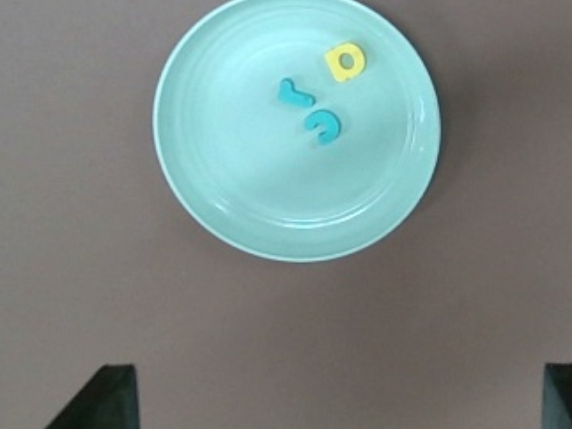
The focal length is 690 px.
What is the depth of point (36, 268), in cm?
51.8
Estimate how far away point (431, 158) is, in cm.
48.2
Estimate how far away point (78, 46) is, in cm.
47.5
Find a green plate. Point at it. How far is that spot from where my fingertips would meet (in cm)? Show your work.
Where the fingertips would meet: pixel (343, 379), depth: about 16.4 cm
Green plate: pixel (303, 169), depth: about 49.8 cm
Forward = object depth - fingertip depth = 49.8 - 16.4 = 33.4 cm
Right of the fingertips: about -4.9 cm
Down from the fingertips: about -2.6 cm
Total distance = sqrt(forward^2 + right^2 + down^2) = sqrt(33.4^2 + (-4.9)^2 + (-2.6)^2) = 33.9 cm
